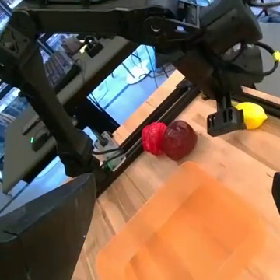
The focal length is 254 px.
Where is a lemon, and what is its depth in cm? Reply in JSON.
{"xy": [250, 116], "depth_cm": 49.7}
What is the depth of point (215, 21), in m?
0.33
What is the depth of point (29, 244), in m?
0.06
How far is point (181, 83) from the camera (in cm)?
73.1
